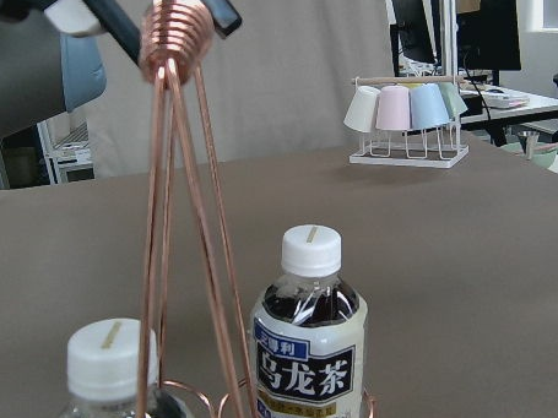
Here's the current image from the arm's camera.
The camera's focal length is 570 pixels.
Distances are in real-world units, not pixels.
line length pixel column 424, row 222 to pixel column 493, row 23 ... 146 centimetres
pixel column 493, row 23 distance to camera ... 201 centimetres
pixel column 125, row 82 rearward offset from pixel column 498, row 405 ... 142 centimetres
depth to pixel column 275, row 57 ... 190 centimetres
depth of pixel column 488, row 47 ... 207 centimetres
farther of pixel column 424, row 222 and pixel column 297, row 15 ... Pixel column 297, row 15
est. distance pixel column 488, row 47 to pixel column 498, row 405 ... 187 centimetres
